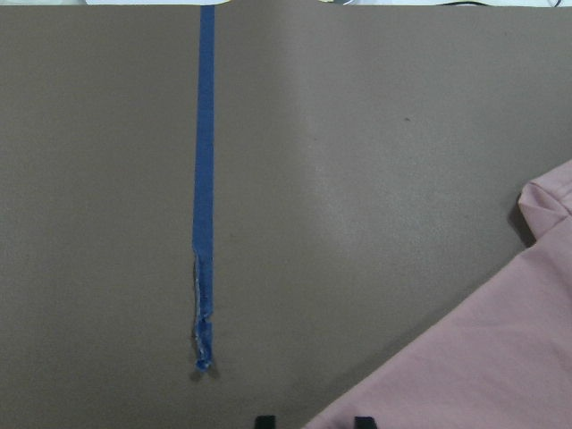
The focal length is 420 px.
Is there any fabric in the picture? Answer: Yes, there is.
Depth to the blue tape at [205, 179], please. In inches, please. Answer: Its depth is about 8.7 inches.
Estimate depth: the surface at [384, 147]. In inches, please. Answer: 9.5 inches.
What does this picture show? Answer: A pink cloth lies at the lower right of a plain grey-brown surface, with a strip of blue tape running down the left side.
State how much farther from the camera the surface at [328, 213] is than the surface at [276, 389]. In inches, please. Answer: 1.8 inches.
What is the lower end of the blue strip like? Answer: It looks crinkled and uneven.
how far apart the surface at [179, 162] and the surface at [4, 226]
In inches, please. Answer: The distance is about 3.5 inches.
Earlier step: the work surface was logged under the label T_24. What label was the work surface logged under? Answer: The work surface was logged under the label T_24.
